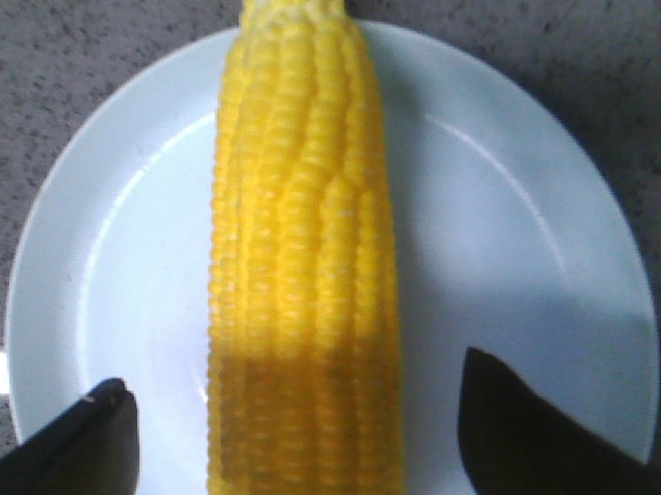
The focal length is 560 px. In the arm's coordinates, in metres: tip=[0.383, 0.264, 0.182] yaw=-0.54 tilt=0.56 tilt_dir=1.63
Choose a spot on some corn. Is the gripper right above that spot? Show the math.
Corn: at (307, 439)
Going straight down, the gripper lands at: (318, 409)
Error right in the picture ≈ -0.003 m
Error up in the picture ≈ -0.007 m
Picture right, in the arm's axes = (cos(yaw), sin(yaw)) = (cos(-0.54), sin(-0.54)) = (0.858, -0.514)
Picture up, in the arm's axes = (-sin(yaw), cos(yaw)) = (0.514, 0.858)
Move = error right × picture right + error up × picture up = -0.003 × (0.858, -0.514) + (-0.007) × (0.514, 0.858) = (-0.006, -0.004) m
Target = tip + move = (0.383, 0.264) + (-0.006, -0.004) = (0.377, 0.260) m
Length of the move = √((-0.006)² + (-0.004)²) = 0.007 m
Lined up (within 0.02 m)? 0.007 < 0.02, so yes
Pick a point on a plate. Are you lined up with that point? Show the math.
Plate: at (519, 262)
Going straight down, the gripper lands at: (318, 409)
Error right in the picture ≈ 0.044 m
Error up in the picture ≈ 0.033 m
Picture right, in the arm's axes = (cos(yaw), sin(yaw)) = (cos(-0.54), sin(-0.54)) = (0.858, -0.514)
Picture up, in the arm's axes = (-sin(yaw), cos(yaw)) = (0.514, 0.858)
Move = error right × picture right + error up × picture up = 0.044 × (0.858, -0.514) + 0.033 × (0.514, 0.858) = (0.055, 0.006) m
Target = tip + move = (0.383, 0.264) + (0.055, 0.006) = (0.438, 0.270) m
Length of the move = √(0.055² + 0.006²) = 0.055 m
Lined up (within 0.02 m)? 0.055 ≥ 0.02, so no
